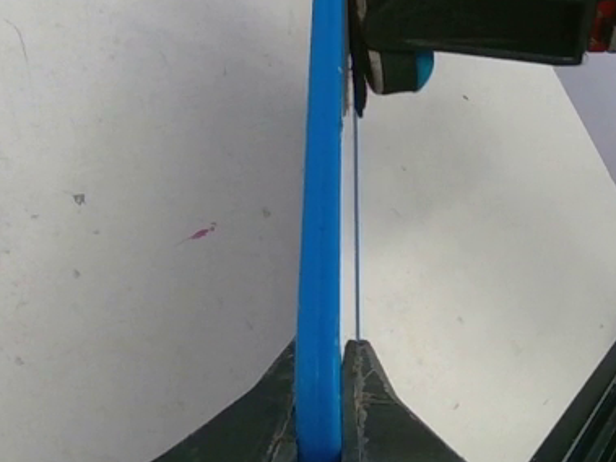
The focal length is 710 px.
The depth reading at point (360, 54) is twenty-seven centimetres.
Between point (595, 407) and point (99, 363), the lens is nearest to point (99, 363).
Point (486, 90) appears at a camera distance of fifty-seven centimetres.
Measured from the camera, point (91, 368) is twenty-five centimetres away.
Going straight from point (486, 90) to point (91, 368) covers forty-three centimetres.
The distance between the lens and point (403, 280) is thirty-nine centimetres.
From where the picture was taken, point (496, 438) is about thirty-nine centimetres away.
